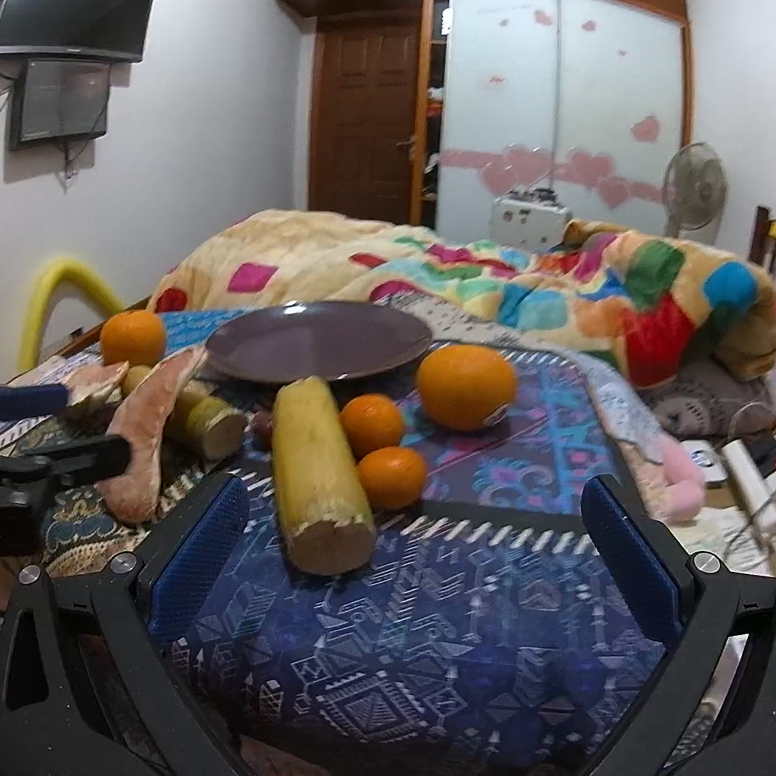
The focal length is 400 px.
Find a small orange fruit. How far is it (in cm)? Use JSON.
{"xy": [392, 475], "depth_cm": 17.0}
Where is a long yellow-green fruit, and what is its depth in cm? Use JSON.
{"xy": [324, 515], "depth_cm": 13.1}
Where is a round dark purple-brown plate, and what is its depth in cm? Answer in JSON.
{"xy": [328, 340], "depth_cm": 34.2}
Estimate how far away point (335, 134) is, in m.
2.42
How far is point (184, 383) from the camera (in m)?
0.18
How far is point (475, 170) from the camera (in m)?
1.90
